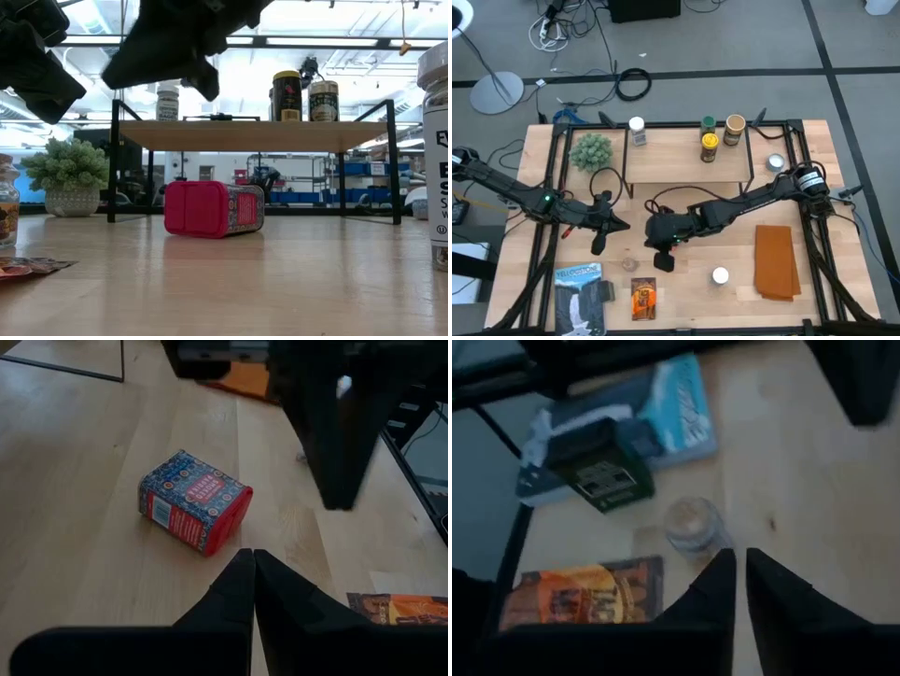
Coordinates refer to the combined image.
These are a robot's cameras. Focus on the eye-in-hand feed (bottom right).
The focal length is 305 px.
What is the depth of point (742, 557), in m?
0.242
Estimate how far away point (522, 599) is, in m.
0.240
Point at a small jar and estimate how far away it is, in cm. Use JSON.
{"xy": [690, 527], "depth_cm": 19.7}
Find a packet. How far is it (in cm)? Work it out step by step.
Position in the image: (582, 592)
Edge pixels: (504, 603), (661, 588)
Size in the image = sqrt((661 - 504)^2 + (603 - 588)^2) = 158 px
Real size: about 12.5 cm
Distance from the camera = focal length * real size / size in the image = 305 * 12.5 / 158 = 24.1 cm
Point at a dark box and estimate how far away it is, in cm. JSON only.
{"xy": [601, 475], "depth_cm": 25.1}
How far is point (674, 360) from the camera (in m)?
0.372
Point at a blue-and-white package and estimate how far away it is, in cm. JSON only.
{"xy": [681, 404], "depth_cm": 32.1}
